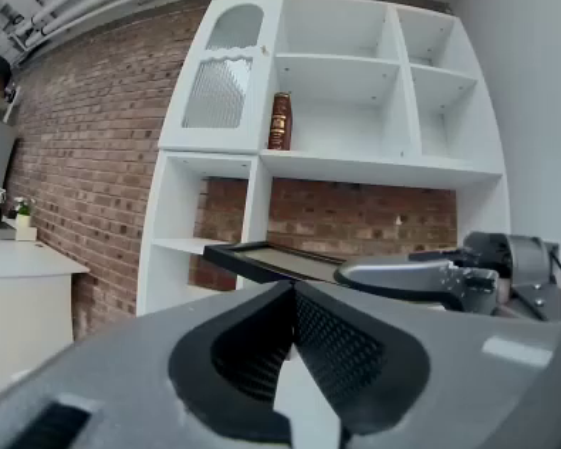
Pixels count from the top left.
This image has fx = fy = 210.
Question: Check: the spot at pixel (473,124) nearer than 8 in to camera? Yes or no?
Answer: no

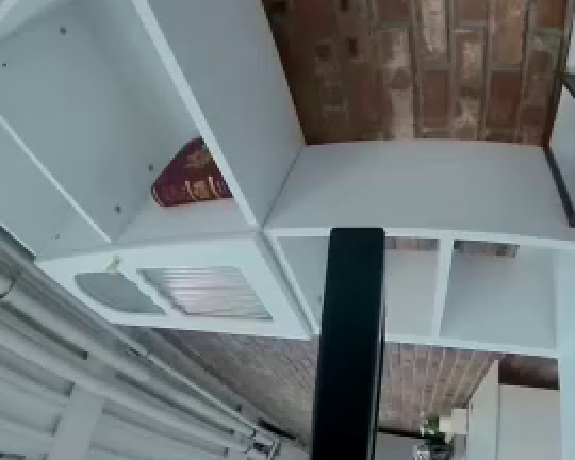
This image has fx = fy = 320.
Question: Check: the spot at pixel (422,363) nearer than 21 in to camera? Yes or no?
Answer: no

